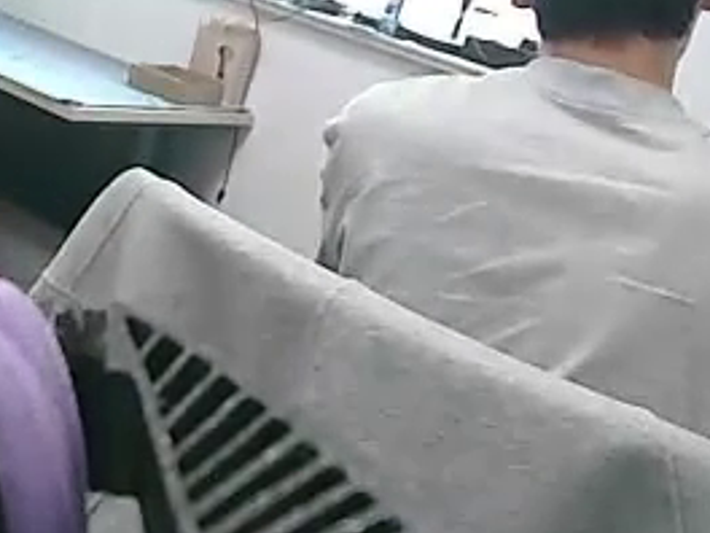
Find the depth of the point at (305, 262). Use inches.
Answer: 31 inches.
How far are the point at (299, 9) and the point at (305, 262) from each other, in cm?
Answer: 172 centimetres.
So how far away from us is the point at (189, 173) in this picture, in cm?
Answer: 252 centimetres.
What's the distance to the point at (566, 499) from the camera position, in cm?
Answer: 68 centimetres.
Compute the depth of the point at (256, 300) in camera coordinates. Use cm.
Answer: 78 centimetres.
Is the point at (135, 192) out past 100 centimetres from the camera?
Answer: No.
